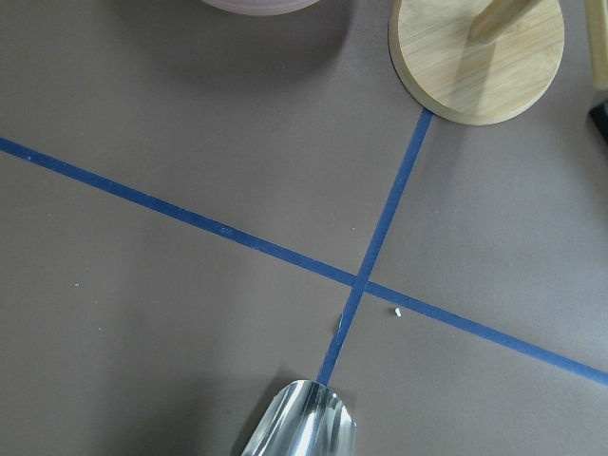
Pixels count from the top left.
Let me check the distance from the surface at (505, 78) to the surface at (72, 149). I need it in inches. About 14.2in apart.
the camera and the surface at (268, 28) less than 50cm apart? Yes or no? yes
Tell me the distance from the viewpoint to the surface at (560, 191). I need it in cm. Looks like 38.1cm.
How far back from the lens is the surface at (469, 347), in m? Approximately 0.374m.
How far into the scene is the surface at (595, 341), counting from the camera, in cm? Somewhere near 38.1cm.
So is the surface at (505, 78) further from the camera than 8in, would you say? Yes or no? yes
